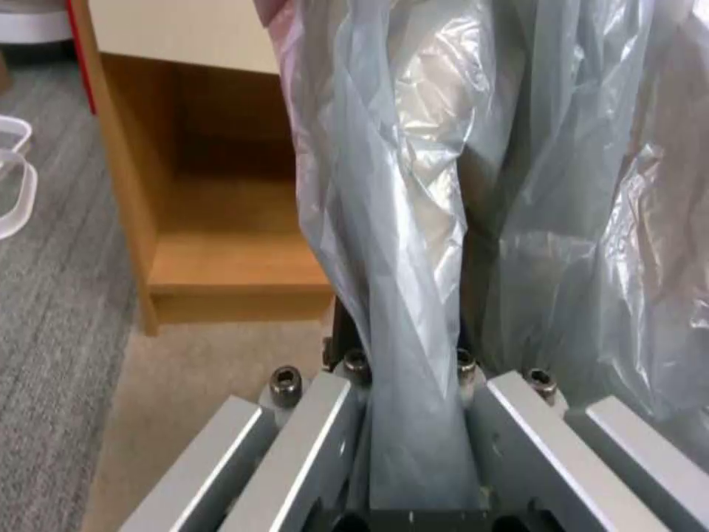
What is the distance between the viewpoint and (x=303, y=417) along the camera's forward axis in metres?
0.082

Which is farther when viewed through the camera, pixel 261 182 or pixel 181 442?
pixel 261 182

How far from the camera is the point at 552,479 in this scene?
68mm

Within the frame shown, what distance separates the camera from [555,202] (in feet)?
0.429

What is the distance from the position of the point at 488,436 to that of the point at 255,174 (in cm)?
57.6

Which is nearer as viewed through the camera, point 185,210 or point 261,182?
point 185,210

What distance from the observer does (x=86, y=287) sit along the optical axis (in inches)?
19.62

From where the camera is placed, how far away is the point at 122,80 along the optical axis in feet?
1.131

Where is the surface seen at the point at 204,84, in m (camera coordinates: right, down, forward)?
(-0.257, -0.231, 0.611)

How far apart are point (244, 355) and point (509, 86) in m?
0.430

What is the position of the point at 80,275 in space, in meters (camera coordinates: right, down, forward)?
(-0.390, 0.011, 0.508)

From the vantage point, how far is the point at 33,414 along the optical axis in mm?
389

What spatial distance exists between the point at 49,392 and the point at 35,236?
0.230 meters

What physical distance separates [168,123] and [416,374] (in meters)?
0.548

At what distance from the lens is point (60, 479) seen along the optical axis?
1.181ft

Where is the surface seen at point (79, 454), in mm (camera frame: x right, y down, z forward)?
(-289, 148, 375)

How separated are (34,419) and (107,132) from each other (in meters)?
0.252

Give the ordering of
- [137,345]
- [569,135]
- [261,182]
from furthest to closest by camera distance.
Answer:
[261,182]
[137,345]
[569,135]

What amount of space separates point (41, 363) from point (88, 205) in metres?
0.244

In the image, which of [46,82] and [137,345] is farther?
[46,82]

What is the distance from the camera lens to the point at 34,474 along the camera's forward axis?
35.8cm

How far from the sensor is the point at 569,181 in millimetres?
128

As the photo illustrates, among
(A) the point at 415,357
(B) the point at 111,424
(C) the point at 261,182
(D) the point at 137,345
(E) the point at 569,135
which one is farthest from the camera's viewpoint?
(C) the point at 261,182
